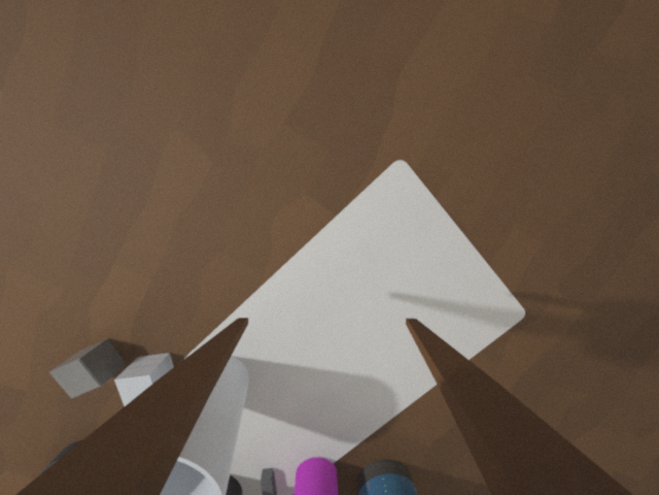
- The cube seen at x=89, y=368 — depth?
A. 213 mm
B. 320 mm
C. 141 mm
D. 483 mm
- A.
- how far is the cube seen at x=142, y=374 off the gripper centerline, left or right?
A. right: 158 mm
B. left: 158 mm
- B.
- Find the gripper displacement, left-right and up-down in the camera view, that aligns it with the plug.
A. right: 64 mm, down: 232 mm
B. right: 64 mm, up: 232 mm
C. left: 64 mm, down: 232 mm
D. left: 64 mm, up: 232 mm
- C.
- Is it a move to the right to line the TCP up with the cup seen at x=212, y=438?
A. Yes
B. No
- B.
